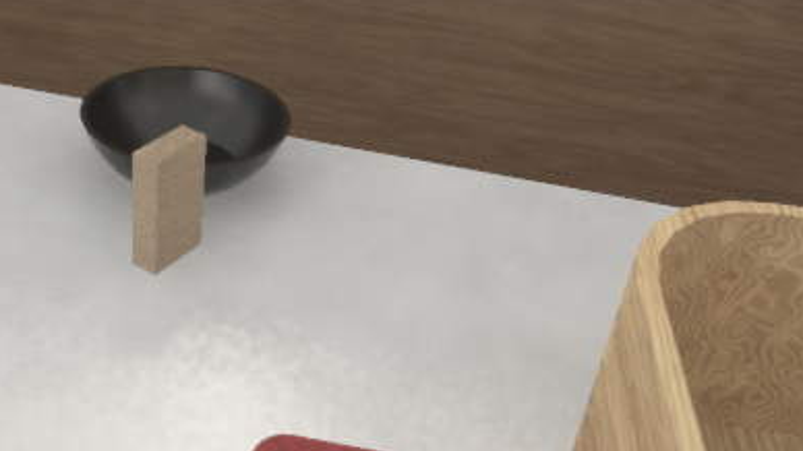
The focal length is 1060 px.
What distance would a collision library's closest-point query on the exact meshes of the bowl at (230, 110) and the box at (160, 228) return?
Around 0.4 centimetres.
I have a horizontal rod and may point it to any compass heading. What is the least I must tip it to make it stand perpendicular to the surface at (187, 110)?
Around 39°.
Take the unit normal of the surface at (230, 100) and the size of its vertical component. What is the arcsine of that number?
Around 28°.
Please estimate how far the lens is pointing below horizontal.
Around 34°.
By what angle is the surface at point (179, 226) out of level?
Around 90°.
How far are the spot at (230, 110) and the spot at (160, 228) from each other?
Around 11.9 centimetres.
